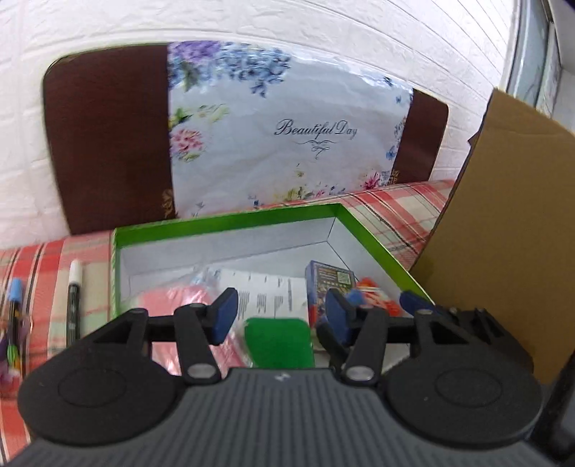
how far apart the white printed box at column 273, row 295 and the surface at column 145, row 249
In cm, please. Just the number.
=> 14.0
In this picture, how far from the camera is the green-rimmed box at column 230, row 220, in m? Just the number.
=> 0.284
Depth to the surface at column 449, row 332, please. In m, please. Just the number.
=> 0.075
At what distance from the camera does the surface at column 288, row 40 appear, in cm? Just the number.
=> 31.6
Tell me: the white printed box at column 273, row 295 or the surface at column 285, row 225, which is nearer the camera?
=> white printed box at column 273, row 295
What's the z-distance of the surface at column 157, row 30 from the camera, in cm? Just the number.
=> 23.0
